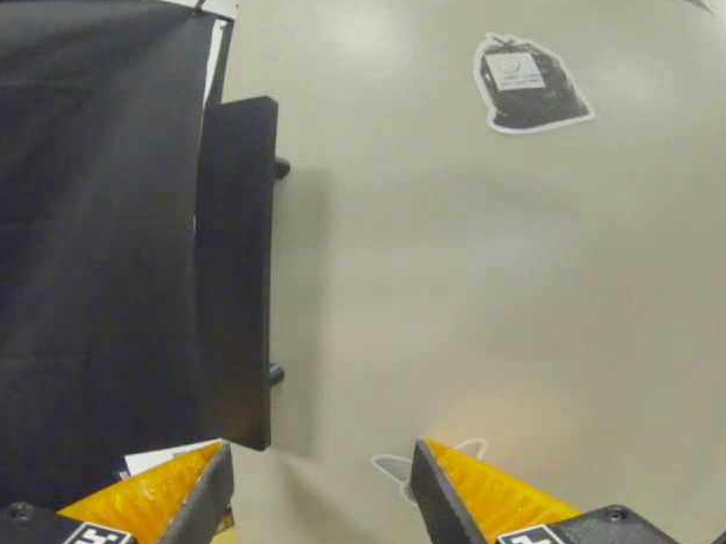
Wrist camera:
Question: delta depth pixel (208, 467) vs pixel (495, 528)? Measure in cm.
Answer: 3.6

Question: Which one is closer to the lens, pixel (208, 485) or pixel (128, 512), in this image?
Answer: pixel (128, 512)

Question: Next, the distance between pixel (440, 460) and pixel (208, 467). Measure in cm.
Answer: 8.5

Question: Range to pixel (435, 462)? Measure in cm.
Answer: 11.6

